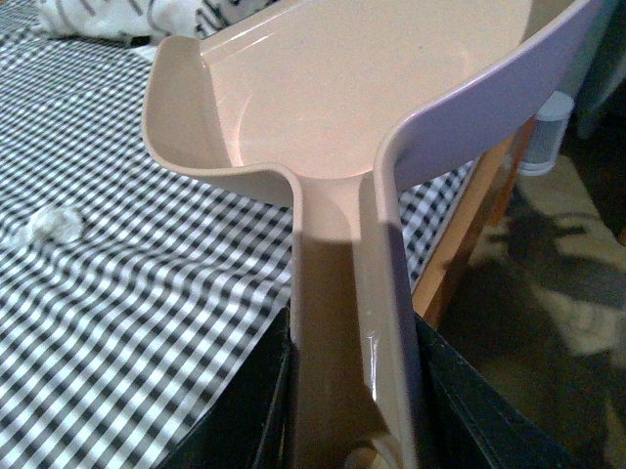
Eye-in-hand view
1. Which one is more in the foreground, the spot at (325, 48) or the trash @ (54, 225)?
spot at (325, 48)
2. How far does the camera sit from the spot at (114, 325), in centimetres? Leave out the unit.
31.9
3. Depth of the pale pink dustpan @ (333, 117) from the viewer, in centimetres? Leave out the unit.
20.4
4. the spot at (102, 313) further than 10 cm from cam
yes
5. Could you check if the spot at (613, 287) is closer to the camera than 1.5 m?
yes
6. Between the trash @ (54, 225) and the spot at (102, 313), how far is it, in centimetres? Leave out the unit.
14.0
